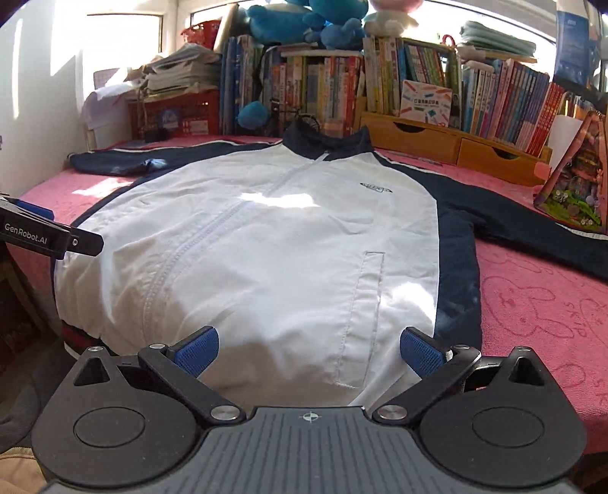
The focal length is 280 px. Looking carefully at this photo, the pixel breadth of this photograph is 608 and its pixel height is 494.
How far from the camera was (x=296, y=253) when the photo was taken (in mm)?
236

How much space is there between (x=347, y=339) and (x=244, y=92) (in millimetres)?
702

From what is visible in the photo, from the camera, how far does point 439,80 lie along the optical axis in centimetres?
54.3

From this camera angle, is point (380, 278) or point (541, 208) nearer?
point (380, 278)

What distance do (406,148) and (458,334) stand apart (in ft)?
1.79

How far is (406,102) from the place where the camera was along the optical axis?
543 mm

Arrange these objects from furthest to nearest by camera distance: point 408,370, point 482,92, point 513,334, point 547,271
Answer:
point 482,92 → point 547,271 → point 513,334 → point 408,370

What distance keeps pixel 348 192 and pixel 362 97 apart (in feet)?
1.38

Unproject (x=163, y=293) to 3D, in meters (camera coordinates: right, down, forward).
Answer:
(-0.105, 0.022, 0.183)

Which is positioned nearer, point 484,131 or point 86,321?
point 86,321

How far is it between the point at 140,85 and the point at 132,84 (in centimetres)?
6.1

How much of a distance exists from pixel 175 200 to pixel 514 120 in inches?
28.72

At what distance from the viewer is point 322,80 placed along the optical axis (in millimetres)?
612

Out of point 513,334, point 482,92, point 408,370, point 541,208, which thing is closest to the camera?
point 408,370

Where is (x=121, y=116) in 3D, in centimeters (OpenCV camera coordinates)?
(-62.3, -47.8, 69.5)

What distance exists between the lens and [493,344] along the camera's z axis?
0.557 ft

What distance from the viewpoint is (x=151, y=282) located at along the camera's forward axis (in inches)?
7.44

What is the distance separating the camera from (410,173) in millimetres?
438

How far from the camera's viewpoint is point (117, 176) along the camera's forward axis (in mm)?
439

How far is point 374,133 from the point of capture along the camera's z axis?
1.993 ft

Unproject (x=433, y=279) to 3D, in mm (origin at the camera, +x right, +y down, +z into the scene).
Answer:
(99, 14, 216)

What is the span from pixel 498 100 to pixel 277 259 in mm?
648

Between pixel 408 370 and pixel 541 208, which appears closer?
pixel 408 370
